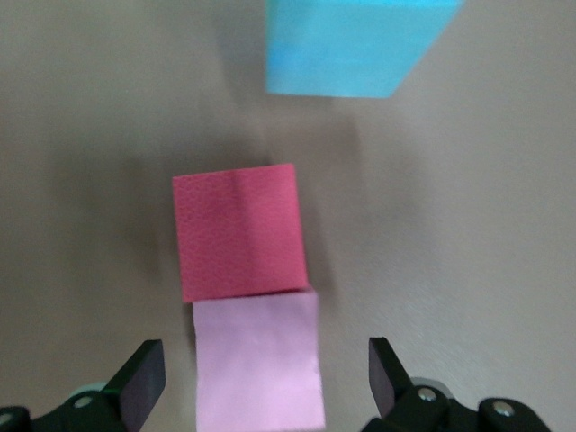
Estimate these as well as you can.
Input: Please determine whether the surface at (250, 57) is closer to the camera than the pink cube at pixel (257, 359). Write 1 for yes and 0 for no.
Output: 0
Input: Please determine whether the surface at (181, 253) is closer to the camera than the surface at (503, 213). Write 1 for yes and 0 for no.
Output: 1
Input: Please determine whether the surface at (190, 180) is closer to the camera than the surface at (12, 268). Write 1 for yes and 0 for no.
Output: 1
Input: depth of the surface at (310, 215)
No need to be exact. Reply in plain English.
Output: Looking through the camera, the surface at (310, 215) is about 226 mm away.
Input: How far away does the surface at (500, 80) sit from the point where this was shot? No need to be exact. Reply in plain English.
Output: From the viewpoint of this photo, the surface at (500, 80) is 229 mm away.
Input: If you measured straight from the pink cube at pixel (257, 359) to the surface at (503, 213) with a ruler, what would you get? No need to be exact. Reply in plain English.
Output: The distance from the pink cube at pixel (257, 359) to the surface at (503, 213) is 177 mm.
